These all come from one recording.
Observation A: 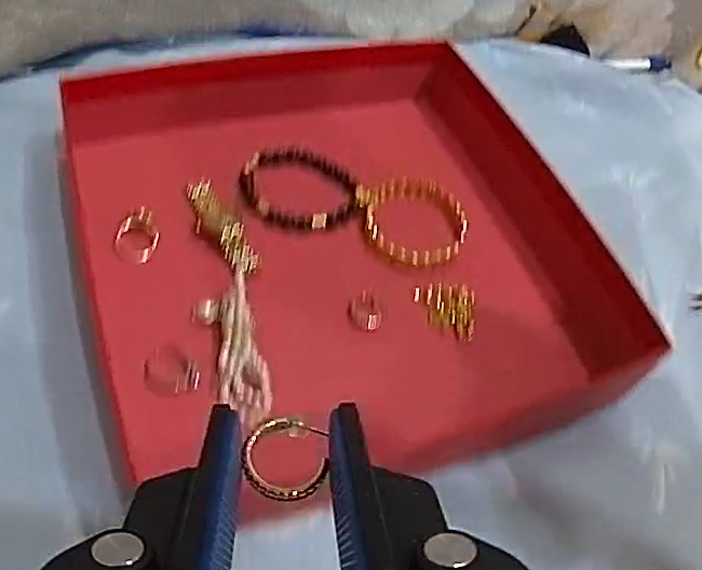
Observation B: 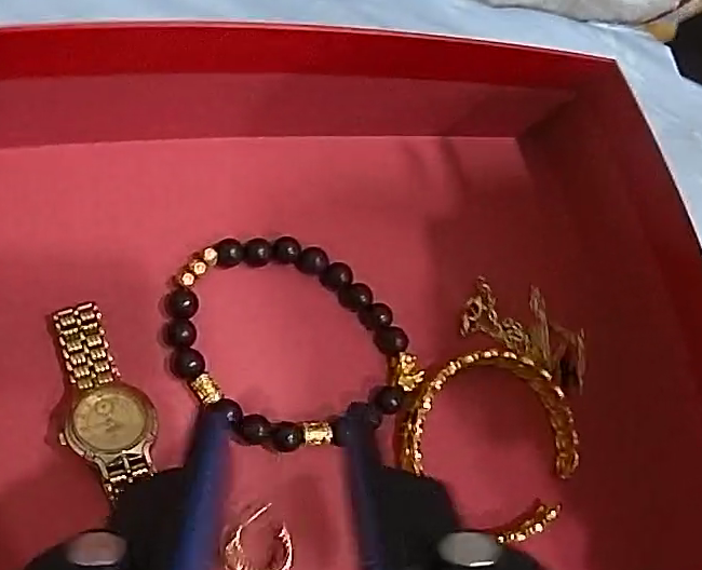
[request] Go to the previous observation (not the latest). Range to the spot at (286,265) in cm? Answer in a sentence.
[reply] The depth of the spot at (286,265) is 33.2 cm.
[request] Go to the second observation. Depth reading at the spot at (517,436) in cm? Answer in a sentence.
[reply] The image puts the spot at (517,436) at a depth of 19.2 cm.
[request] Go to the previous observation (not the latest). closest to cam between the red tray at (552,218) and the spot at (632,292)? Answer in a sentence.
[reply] Of the spot at (632,292) and the red tray at (552,218), the one nearer the lens is the spot at (632,292).
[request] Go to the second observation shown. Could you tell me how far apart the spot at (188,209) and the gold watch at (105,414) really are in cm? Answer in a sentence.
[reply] The Euclidean distance from the spot at (188,209) to the gold watch at (105,414) measures 6.3 cm.
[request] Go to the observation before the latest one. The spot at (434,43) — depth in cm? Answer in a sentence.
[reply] Seen from the camera, the spot at (434,43) lies at a depth of 39.9 cm.
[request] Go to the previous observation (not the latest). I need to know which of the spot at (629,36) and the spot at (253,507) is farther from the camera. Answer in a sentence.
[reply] Between the spot at (629,36) and the spot at (253,507), the more distant from the lens is the spot at (629,36).
